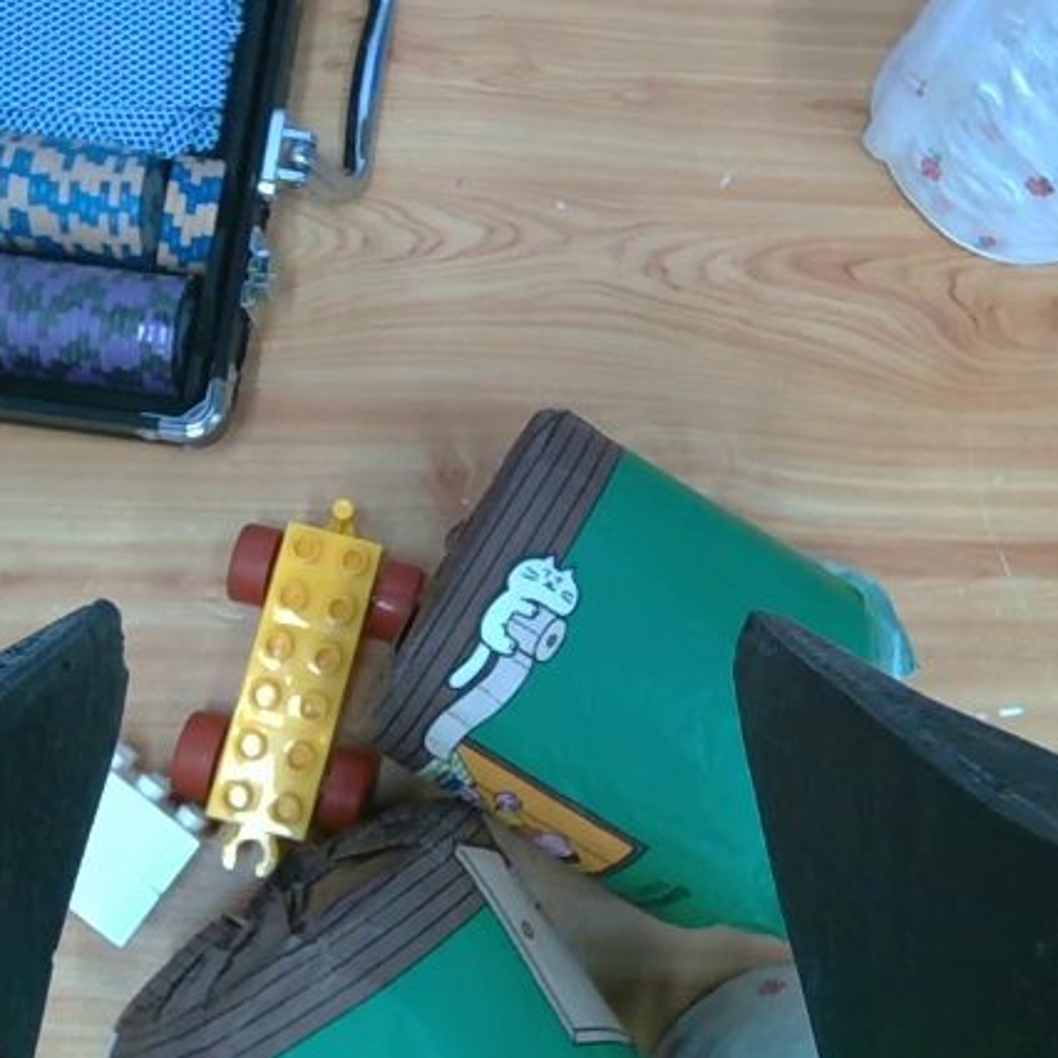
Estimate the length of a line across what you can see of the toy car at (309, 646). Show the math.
Physical size ≈ 11.2 cm
Endpoints: (253, 843), (351, 501)
Size in the image = √((351 - 253)² + (843 - 501)²) = 356 px
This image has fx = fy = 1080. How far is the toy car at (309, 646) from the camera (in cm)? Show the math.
Depth = focal length · physical size / size in the image = 1080 · 11.2 / 356 = 34.0 cm
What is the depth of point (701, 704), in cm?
27.4
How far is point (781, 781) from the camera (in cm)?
13.1
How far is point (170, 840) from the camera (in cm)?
32.4
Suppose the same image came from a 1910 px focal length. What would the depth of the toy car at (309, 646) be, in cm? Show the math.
Depth = focal length · physical size / size in the image = 1910 · 11.2 / 356 = 60.1 cm
